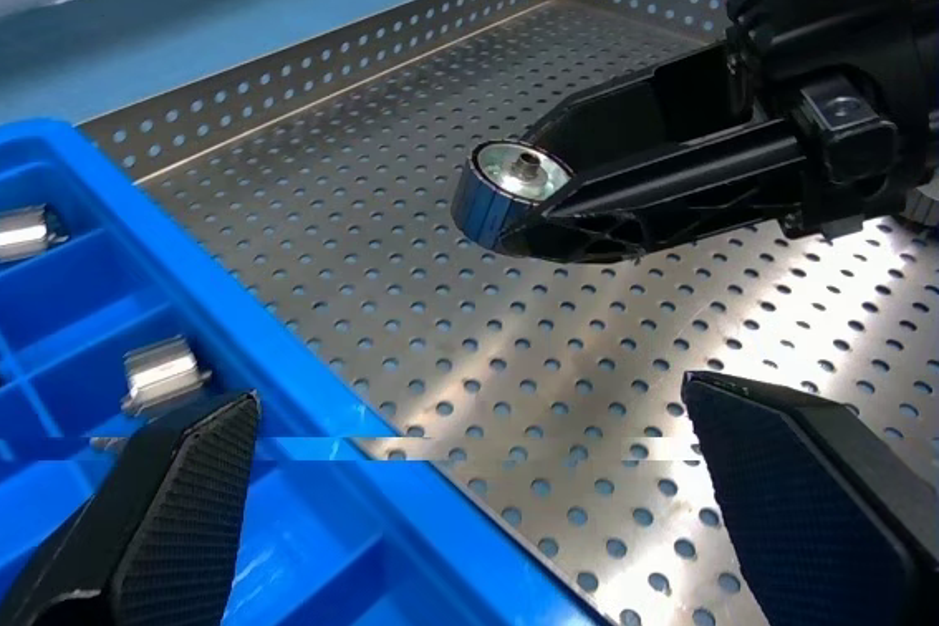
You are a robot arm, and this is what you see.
the metal roller located at (510, 176) width estimate ... 32 millimetres
depth of the metal roller located at (510, 176) ... 176 millimetres
